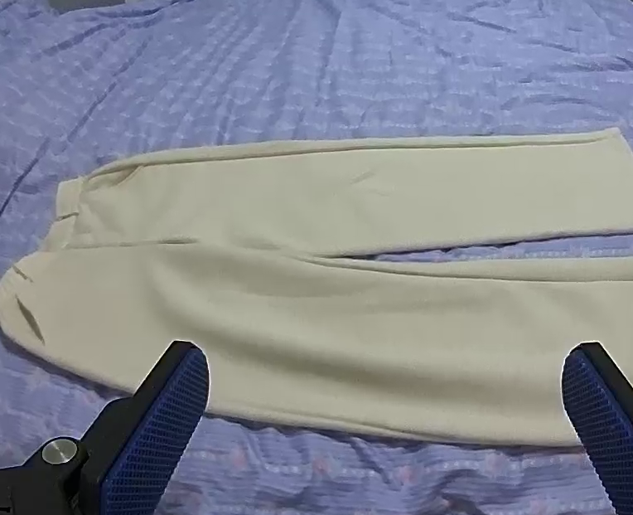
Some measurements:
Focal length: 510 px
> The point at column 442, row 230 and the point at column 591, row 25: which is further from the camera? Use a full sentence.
Comparing the point at column 442, row 230 with the point at column 591, row 25, the object at greater depth is the point at column 591, row 25.
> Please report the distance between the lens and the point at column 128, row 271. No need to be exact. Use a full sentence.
The point at column 128, row 271 lies at roughly 66 cm from the camera.
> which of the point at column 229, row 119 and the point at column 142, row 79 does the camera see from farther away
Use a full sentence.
Of the point at column 229, row 119 and the point at column 142, row 79, the more remote from the camera is the point at column 142, row 79.
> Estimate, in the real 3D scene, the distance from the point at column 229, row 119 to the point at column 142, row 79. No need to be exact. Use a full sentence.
Taking depth into account, the point at column 229, row 119 and the point at column 142, row 79 are 37 cm apart.
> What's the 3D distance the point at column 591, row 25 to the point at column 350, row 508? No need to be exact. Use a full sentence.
The point at column 591, row 25 and the point at column 350, row 508 sit about 126 cm from each other.
